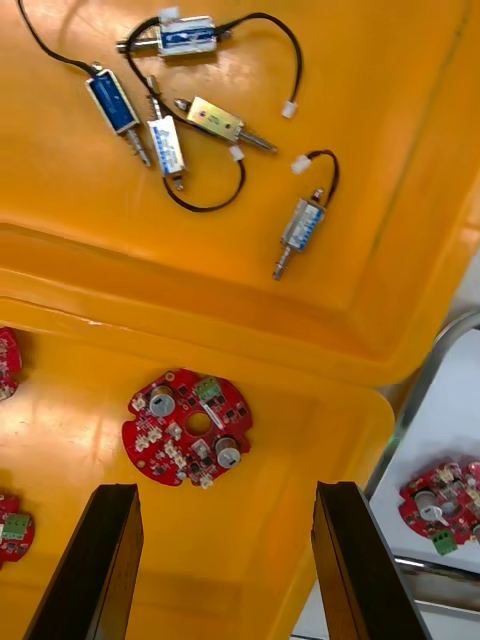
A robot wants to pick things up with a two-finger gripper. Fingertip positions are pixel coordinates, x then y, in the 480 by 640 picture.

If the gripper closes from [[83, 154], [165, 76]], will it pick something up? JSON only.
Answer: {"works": false, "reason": "blocked"}

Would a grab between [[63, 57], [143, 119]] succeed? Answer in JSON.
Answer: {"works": false, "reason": "finger_hits_object"}

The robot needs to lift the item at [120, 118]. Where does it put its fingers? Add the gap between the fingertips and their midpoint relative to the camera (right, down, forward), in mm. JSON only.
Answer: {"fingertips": [[87, 112], [126, 71]], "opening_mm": 32, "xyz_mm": [-69, -121, 217]}

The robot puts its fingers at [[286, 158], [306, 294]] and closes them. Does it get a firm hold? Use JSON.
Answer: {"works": false, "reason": "blocked"}

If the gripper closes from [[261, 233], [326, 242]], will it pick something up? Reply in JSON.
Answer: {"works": true}

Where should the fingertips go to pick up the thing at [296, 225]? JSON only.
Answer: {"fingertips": [[269, 221], [320, 244]]}

